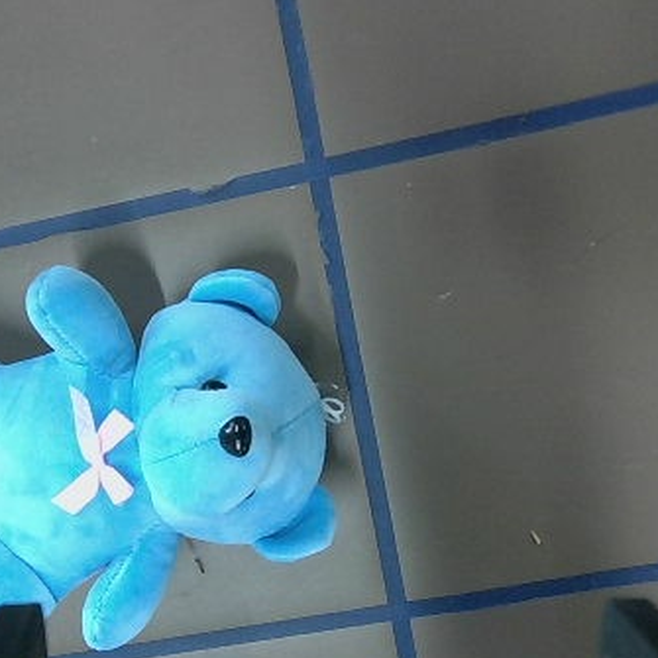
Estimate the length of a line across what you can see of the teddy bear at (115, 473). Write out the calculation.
Actual span ≈ 15.4 cm
Opposite edges: (28, 289), (167, 582)
Span in the image = √((167 - 28)² + (582 - 289)²) = 324 px
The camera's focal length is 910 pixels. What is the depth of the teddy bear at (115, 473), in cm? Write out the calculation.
Distance from the camera = focal length · actual span / span in the image = 910 · 15.4 / 324 = 43.3 cm
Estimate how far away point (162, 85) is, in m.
0.447
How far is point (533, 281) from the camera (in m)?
0.443
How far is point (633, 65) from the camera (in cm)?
42.4
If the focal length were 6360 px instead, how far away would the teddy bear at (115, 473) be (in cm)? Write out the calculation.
Distance from the camera = focal length · actual span / span in the image = 6360 · 15.4 / 324 = 302.3 cm
